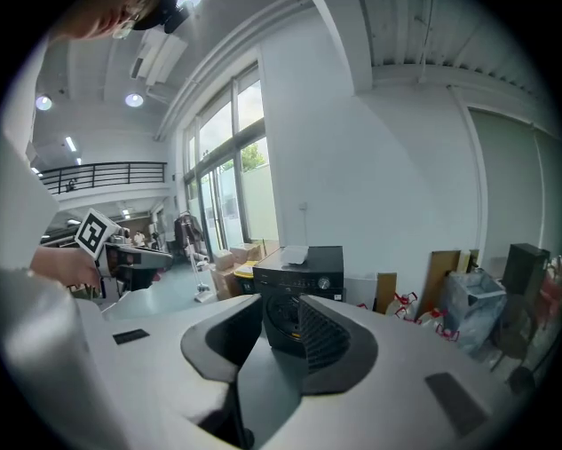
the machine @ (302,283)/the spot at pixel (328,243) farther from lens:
the spot at pixel (328,243)
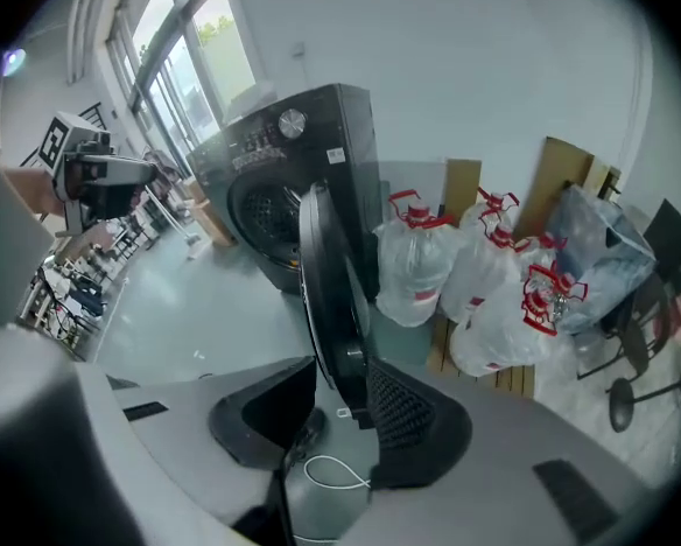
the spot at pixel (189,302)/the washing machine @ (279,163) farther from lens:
the spot at pixel (189,302)
